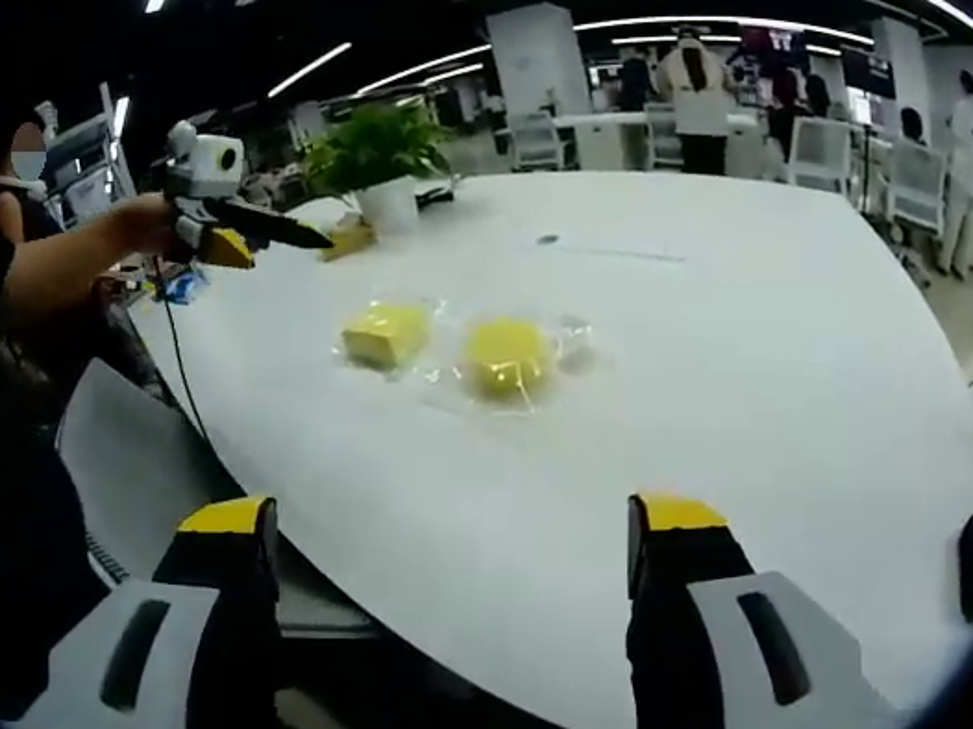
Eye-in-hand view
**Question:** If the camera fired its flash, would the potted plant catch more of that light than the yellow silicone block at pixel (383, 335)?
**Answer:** No.

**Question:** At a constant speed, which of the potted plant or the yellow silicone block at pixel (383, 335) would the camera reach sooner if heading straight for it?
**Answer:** The yellow silicone block.

